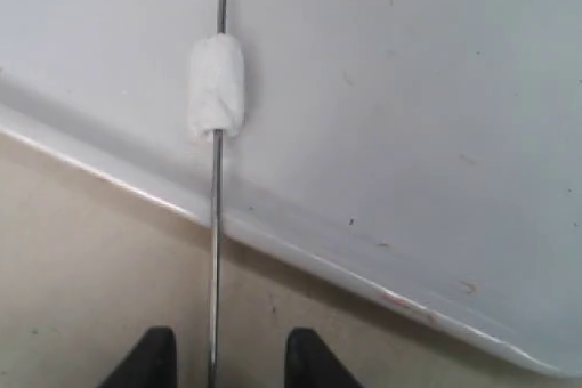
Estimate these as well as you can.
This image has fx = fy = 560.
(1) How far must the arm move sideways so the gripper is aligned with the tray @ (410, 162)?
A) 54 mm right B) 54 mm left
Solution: A) 54 mm right
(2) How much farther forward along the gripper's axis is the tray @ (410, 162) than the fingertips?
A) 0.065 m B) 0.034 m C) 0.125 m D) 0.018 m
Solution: A) 0.065 m
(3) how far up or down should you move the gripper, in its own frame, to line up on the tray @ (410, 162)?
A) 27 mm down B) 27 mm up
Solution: B) 27 mm up
